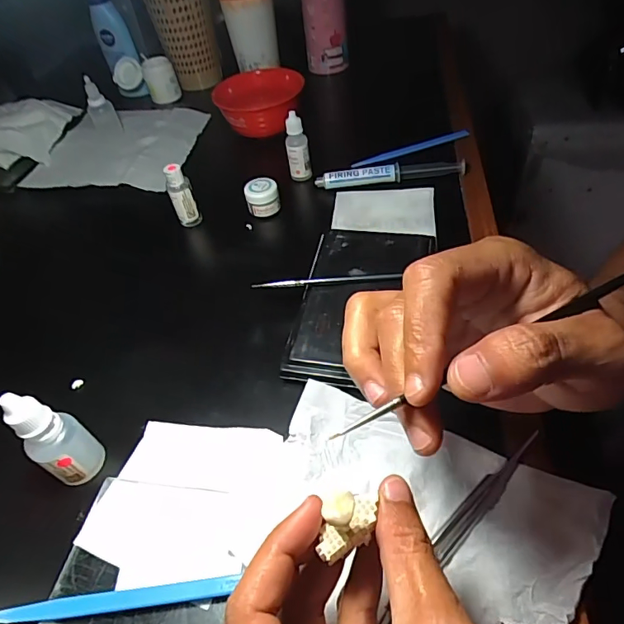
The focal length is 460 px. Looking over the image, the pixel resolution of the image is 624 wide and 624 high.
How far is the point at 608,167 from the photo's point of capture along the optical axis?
1092mm

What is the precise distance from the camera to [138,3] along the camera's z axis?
651 mm

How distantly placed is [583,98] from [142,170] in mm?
963

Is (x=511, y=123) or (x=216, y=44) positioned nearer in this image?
(x=216, y=44)

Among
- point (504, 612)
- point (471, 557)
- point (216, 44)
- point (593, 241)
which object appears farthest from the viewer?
point (593, 241)

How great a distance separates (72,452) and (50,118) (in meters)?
0.49

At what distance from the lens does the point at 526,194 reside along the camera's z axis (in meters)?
1.17

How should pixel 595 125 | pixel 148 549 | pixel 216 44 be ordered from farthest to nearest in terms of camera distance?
pixel 595 125
pixel 216 44
pixel 148 549

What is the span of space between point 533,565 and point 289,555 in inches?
5.39

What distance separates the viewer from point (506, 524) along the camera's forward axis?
0.809ft

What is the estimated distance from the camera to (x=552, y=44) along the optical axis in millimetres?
1018

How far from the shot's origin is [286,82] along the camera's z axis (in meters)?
0.58

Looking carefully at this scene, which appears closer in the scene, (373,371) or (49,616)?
(373,371)

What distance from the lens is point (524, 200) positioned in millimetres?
1179

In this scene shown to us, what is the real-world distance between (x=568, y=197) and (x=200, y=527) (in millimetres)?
1219

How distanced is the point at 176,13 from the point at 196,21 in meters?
0.03

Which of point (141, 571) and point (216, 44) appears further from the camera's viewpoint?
point (216, 44)

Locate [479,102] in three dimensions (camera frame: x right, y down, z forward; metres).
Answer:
(0.376, -0.470, 1.035)

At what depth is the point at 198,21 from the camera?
0.64 meters

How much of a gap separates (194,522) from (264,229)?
283 millimetres

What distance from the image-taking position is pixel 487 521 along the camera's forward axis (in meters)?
0.25

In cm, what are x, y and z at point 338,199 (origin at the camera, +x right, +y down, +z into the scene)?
(2.7, -11.2, 45.8)

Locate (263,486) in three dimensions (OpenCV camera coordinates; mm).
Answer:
(-29, 104, 275)
